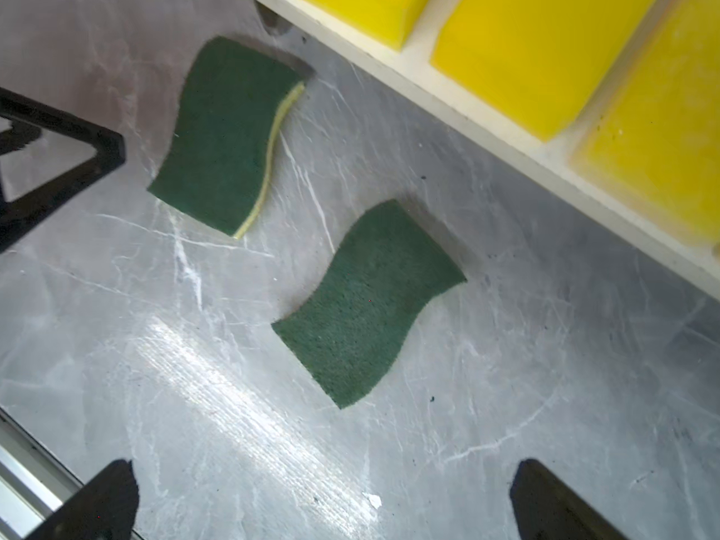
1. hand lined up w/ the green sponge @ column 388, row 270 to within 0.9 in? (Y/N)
N
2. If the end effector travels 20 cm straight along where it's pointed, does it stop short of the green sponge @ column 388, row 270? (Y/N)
N
